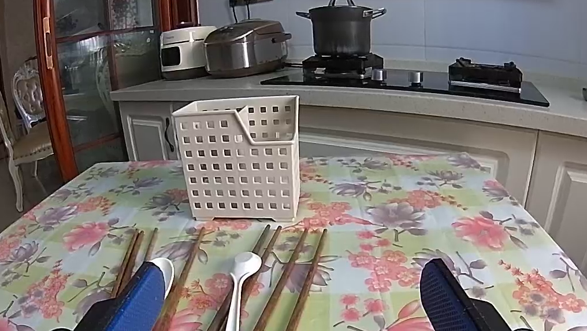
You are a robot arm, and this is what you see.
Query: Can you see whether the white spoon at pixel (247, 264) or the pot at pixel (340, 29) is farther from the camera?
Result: pot
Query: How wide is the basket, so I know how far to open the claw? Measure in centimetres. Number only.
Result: 14.9
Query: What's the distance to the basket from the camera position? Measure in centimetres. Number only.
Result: 42.4
